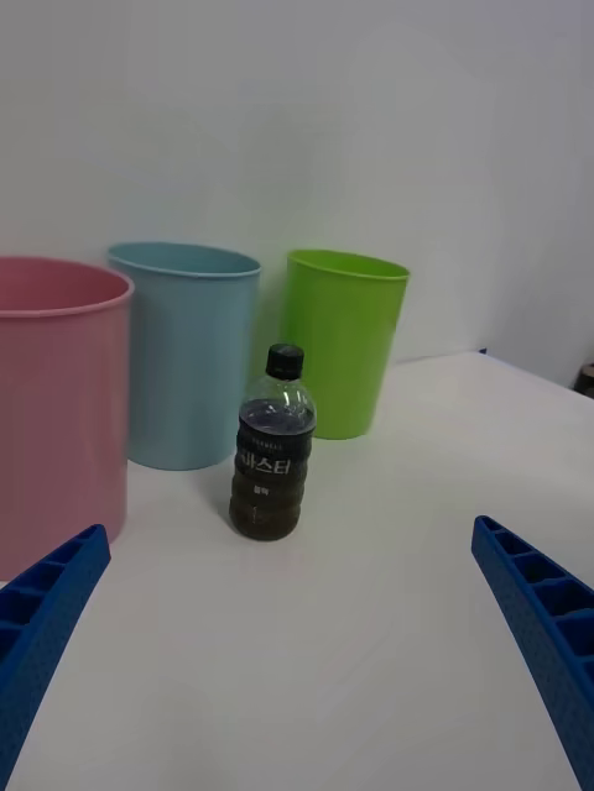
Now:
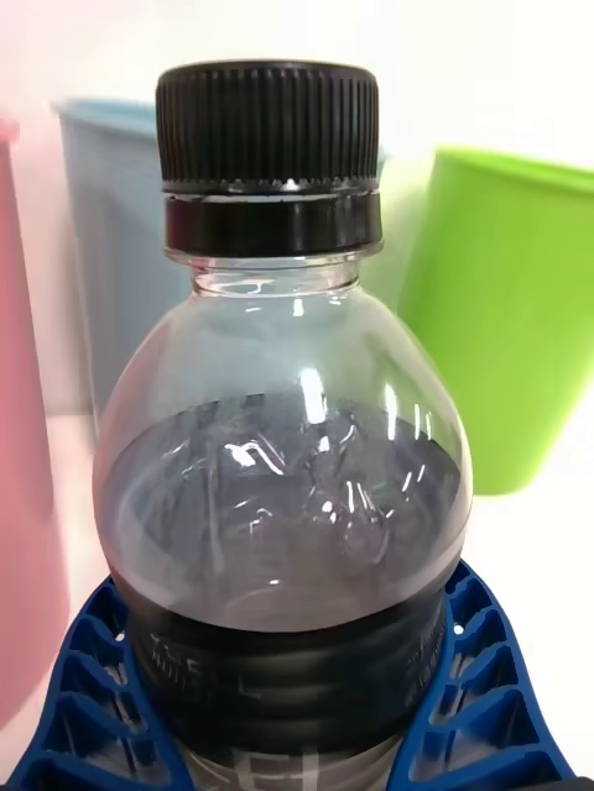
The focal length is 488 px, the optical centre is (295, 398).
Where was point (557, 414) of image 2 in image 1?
[372, 385]
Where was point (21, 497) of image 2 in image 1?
[125, 420]
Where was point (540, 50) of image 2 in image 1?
[339, 190]
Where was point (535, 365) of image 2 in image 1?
[352, 357]
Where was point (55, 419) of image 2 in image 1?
hidden
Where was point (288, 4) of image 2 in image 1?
[203, 183]
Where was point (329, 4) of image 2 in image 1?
[224, 181]
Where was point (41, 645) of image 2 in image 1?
[124, 503]
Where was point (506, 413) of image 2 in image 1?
[344, 386]
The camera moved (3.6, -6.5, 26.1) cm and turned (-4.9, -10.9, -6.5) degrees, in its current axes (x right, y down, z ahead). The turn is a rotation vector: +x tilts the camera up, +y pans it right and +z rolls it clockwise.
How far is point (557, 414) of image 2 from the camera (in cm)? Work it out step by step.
Match in image 1: (372, 385)
Lens distortion: small
Without the rotation = (372, 385) rotated by (4.9, 10.9, 6.5) degrees = (475, 356)
Parallax in x = 475 - 557 = -82 px
Pixels from centre = 475 - 295 = 180 px
Depth = (focal length × move right - pixels from centre × move ahead) / parallax = (488 × 3.6 - 180 × 26.1) / (-82) = (1756.8 - 4698) / (-82) = -2941.2 / (-82) = 35.9 cm
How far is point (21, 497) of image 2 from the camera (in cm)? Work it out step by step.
Match in image 1: (125, 420)
Lens distortion: small
Without the rotation = (125, 420) rotated by (4.9, 10.9, 6.5) degrees = (224, 365)
Parallax in x = 224 - 21 = 203 px
Pixels from centre = 224 - 295 = -71 px
Depth = (focal length × move right - pixels from centre × move ahead) / parallax = (488 × 3.6 - (-71) × 26.1) / 203 = (1756.8 - (-1853.1)) / 203 = 3609.9 / 203 = 17.8 cm
